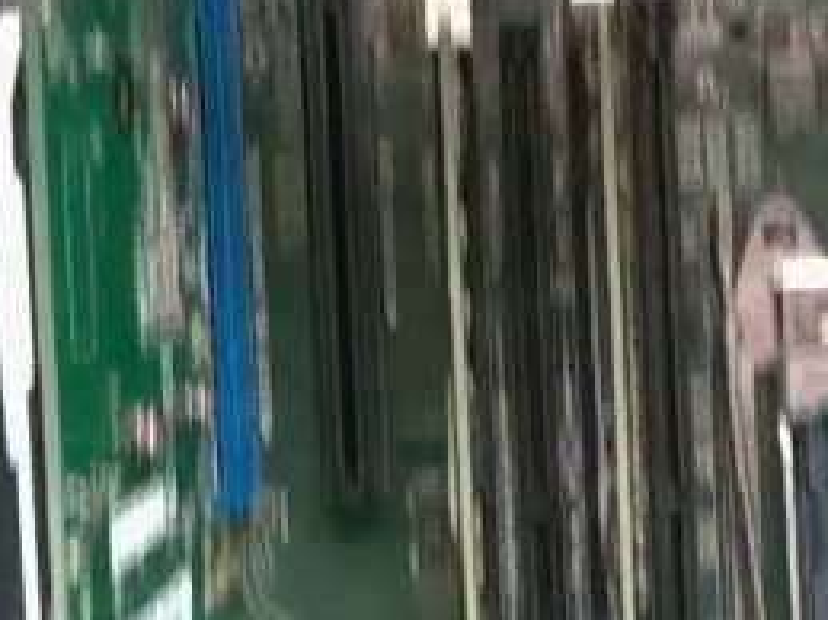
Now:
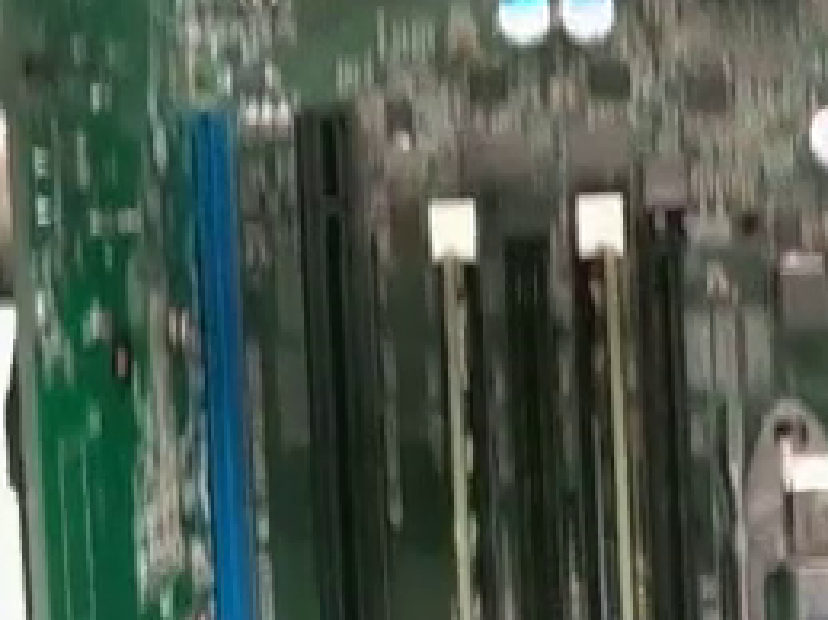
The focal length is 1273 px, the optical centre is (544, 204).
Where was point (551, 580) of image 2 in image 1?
[544, 377]
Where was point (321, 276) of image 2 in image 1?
[319, 75]
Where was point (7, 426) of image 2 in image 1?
[14, 118]
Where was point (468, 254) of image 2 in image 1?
[463, 36]
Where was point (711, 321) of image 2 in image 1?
[701, 123]
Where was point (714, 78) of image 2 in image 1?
out of view
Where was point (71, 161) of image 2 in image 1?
out of view
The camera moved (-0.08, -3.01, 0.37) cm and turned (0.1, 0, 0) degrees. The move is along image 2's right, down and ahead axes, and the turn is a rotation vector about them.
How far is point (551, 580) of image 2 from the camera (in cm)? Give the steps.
In image 1: (544, 377)
Lens distortion: small
Corrected for the turn = (544, 377) rotated by (-0.1, 0, 0) degrees = (544, 379)
Shift in y = 379 - 580 = -201 px
Pixels from centre = 379 - 204 = 175 px
Depth = (focal length × move down - pixels from centre × move ahead) / shift = (1273 × (-3.01) - 175 × 0.37) / (-201) = (-3831.73 - 64.75) / (-201) = -3896.48 / (-201) = 19.4 cm
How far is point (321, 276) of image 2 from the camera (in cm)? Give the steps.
In image 1: (319, 75)
Lens distortion: small
Corrected for the turn = (319, 75) rotated by (-0.1, 0, 0) degrees = (319, 77)
Shift in y = 77 - 276 = -199 px
Pixels from centre = 77 - 204 = -127 px
Depth = (focal length × move down - pixels from centre × move ahead) / shift = (1273 × (-3.01) - (-127) × 0.37) / (-199) = (-3831.73 - (-46.99)) / (-199) = -3784.74 / (-199) = 19.0 cm
